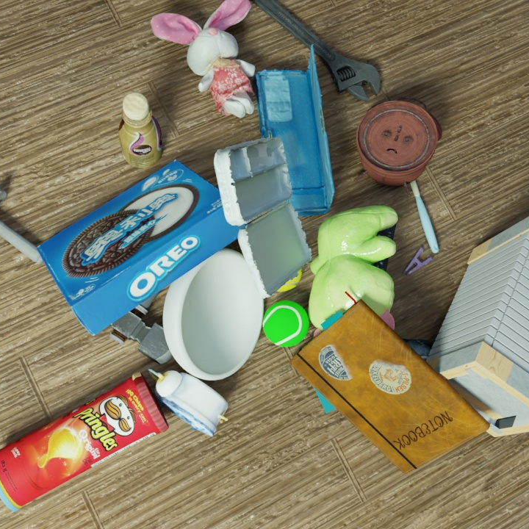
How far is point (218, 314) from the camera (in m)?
0.881
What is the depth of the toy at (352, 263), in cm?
94.2
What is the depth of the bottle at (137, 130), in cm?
92.7
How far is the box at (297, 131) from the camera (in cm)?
99.0
